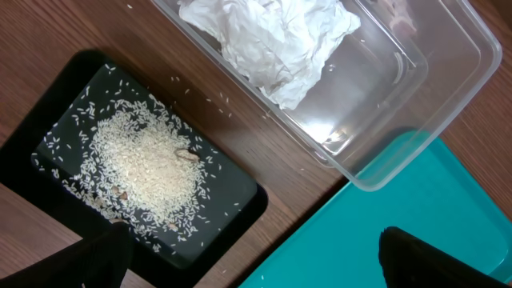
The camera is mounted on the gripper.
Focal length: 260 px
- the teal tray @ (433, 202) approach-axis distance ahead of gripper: 0.231 m
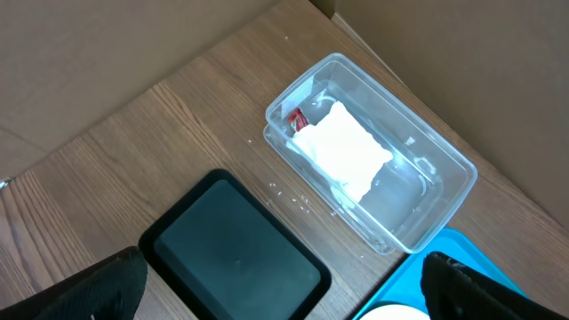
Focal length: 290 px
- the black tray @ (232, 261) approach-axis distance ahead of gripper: 0.288 m
